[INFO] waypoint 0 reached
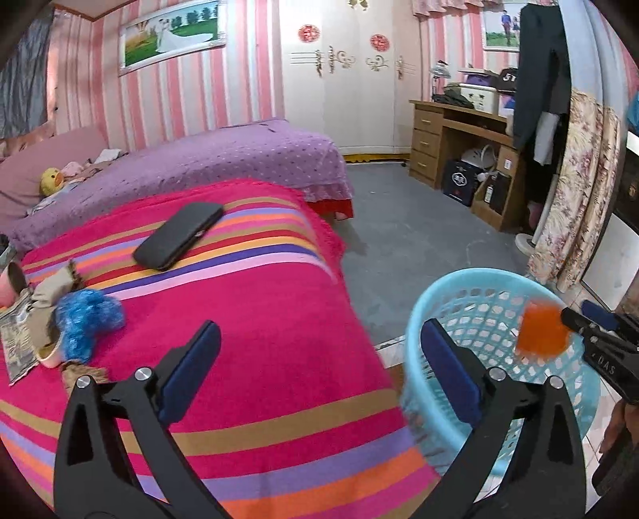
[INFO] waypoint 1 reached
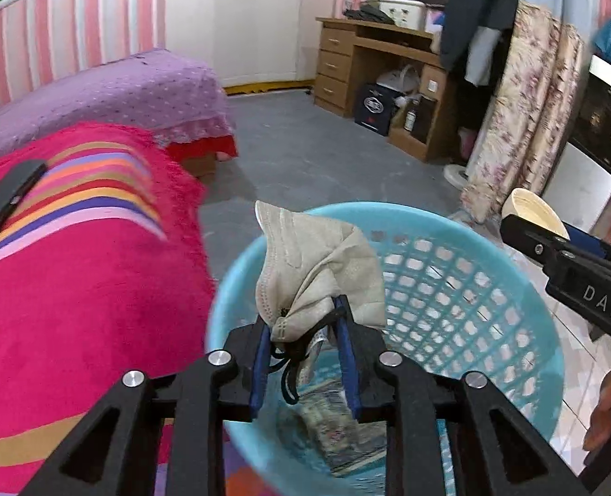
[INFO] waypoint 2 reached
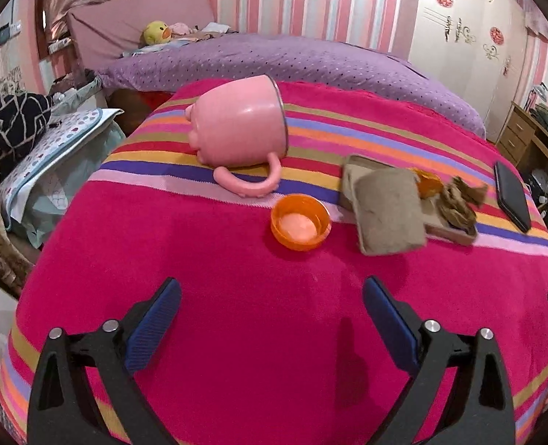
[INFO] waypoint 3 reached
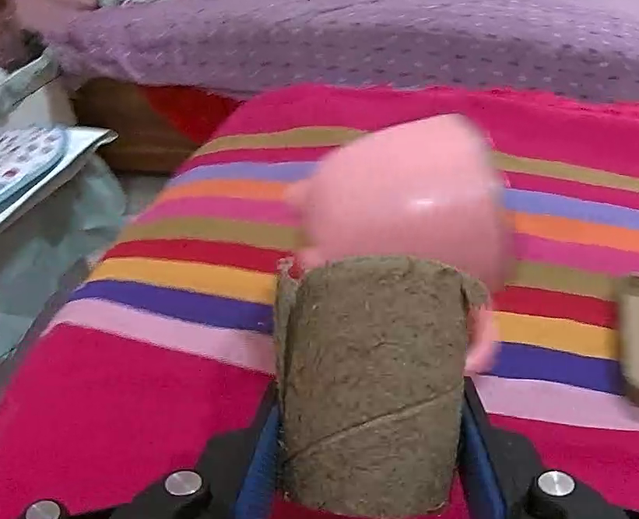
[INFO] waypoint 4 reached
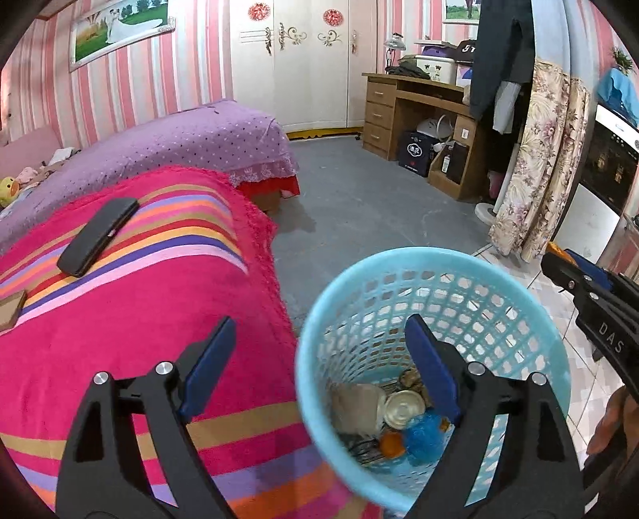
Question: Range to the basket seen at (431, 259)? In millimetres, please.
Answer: ~245 millimetres

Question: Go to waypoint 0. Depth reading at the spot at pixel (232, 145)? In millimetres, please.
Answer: ~1029 millimetres

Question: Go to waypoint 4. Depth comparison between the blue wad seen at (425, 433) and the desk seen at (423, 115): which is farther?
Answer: the desk

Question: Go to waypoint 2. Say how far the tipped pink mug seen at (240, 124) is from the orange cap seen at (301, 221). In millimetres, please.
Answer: ~83 millimetres

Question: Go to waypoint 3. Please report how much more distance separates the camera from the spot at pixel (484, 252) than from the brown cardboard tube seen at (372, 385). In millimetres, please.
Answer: ~67 millimetres

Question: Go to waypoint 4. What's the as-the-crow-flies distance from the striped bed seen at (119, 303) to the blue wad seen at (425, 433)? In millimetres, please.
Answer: ~382 millimetres

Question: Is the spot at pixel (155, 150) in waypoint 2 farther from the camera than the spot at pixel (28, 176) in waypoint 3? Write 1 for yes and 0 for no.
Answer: 0

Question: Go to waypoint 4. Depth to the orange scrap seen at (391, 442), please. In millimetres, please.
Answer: ~256 millimetres

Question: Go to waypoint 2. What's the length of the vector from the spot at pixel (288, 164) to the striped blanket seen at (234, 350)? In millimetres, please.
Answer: ~160 millimetres

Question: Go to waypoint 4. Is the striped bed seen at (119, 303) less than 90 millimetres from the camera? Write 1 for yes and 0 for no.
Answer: 0

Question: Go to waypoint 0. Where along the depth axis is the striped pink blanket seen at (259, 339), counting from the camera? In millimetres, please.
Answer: ~188 millimetres

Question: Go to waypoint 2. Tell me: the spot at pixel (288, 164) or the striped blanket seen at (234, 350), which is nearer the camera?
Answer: the striped blanket seen at (234, 350)

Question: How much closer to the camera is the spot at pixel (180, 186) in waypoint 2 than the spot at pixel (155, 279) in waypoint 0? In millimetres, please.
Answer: 75 millimetres

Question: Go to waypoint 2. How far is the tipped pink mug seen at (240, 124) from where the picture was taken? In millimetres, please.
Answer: ~152 millimetres

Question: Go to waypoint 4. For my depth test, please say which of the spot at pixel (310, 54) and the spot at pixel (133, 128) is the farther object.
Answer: the spot at pixel (310, 54)

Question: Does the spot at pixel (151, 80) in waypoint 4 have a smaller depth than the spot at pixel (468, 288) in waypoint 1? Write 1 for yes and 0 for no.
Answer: 0

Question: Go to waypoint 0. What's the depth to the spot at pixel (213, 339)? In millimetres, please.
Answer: ~102 millimetres

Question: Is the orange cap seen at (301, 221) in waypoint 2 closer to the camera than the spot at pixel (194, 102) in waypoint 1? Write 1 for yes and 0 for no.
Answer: 1

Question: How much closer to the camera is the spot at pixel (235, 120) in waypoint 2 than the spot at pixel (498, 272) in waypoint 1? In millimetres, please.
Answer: 61 millimetres

